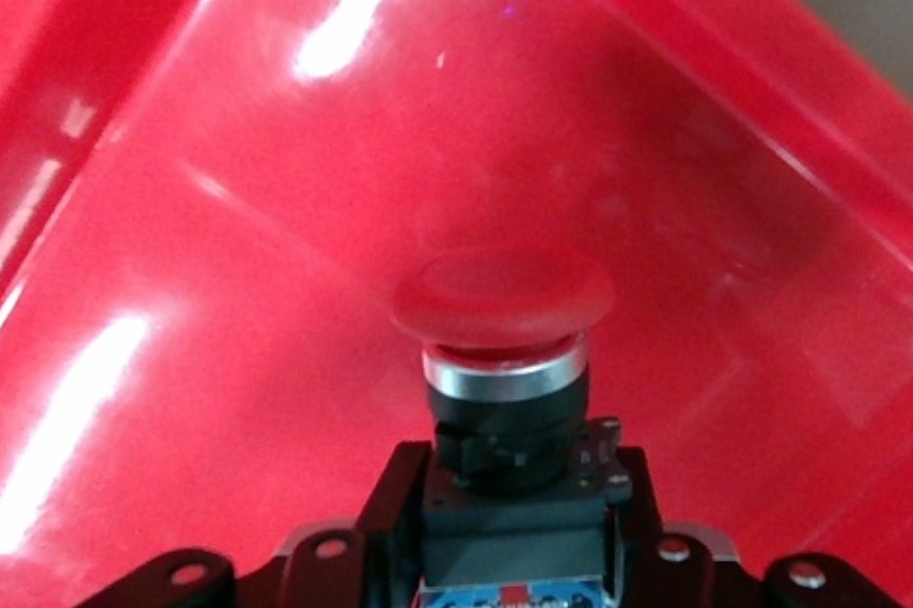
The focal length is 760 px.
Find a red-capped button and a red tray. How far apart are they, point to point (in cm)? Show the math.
Red-capped button: pixel (496, 295), depth ≈ 13.1 cm
Red tray: pixel (328, 6), depth ≈ 16.2 cm
Gap in the image plane ≈ 7.0 cm
Depth gap = 16.2 - 13.1 = 3.1 cm
Straight-line distance = √(gap in the image plane² + depth gap²) = √(7.0² + 3.1²) = 7.7 cm
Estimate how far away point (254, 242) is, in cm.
18.1
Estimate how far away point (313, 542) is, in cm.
11.8
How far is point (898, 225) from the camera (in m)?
0.178
